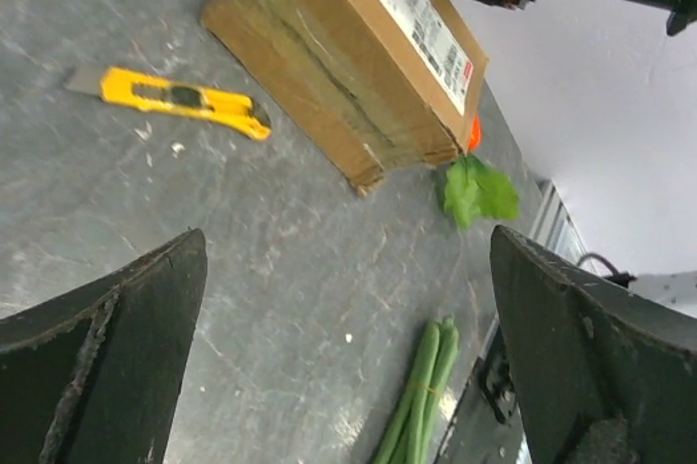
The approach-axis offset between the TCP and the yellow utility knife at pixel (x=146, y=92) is 17.6 centimetres.
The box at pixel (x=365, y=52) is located 24.3 centimetres from the end effector's fingertips.
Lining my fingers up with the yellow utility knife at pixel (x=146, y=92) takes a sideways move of 13.0 centimetres left.
